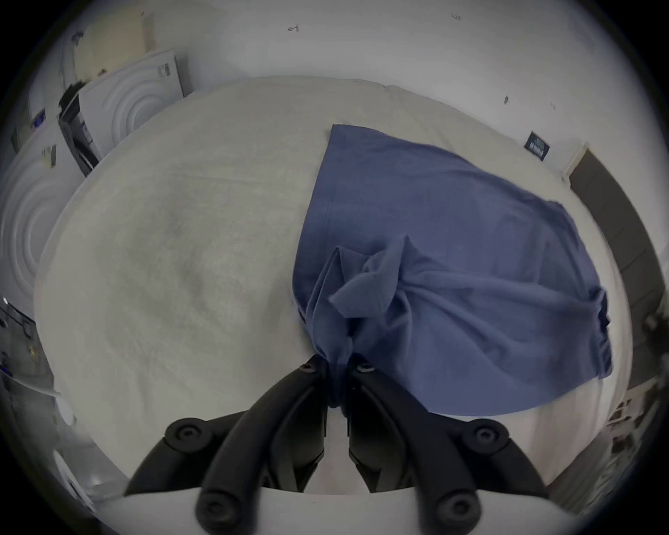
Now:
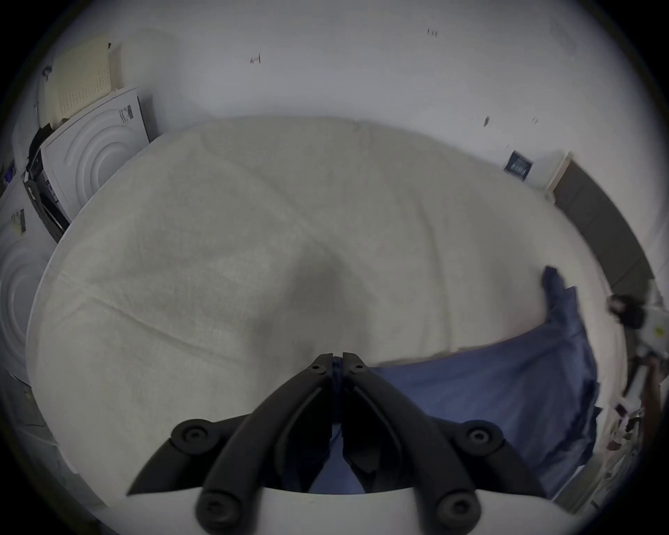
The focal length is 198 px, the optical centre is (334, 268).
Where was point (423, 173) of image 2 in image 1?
[445, 124]
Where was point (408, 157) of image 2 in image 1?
[433, 113]
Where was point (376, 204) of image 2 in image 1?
[408, 128]
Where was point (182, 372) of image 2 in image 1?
[239, 201]
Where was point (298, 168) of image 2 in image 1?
[342, 102]
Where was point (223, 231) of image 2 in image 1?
[285, 126]
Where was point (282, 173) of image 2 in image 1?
[329, 104]
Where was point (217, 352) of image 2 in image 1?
[279, 185]
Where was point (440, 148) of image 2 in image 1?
[462, 115]
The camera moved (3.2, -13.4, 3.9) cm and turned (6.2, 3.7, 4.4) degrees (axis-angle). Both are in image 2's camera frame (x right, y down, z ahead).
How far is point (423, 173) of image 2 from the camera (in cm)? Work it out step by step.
Same point in image 1: (445, 124)
Lens distortion: too large to triangulate
Depth: about 38.1 cm
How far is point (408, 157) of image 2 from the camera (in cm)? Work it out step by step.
Same point in image 1: (433, 113)
Lens distortion: too large to triangulate
Depth: about 43.0 cm
